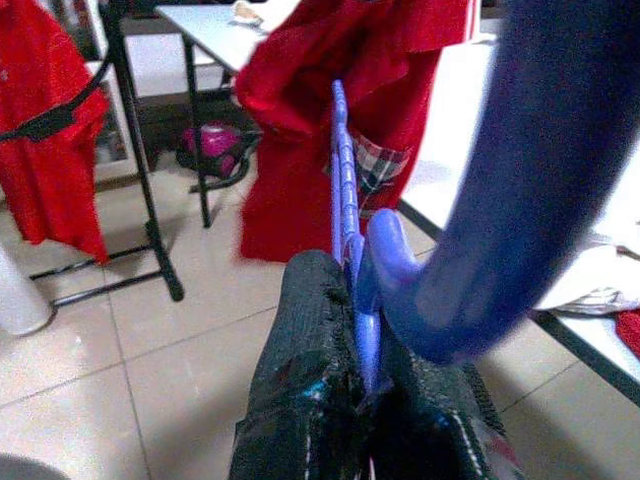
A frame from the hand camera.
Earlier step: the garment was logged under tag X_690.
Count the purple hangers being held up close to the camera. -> There is one purple hanger.
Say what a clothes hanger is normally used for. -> Hanging up clothes.
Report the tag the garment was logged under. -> The garment was logged under tag X_690.
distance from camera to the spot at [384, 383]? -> 6.4 cm
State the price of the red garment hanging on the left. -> Can't tell from the photo.
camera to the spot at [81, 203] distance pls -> 108.4 cm
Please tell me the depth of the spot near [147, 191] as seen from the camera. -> 110.8 cm
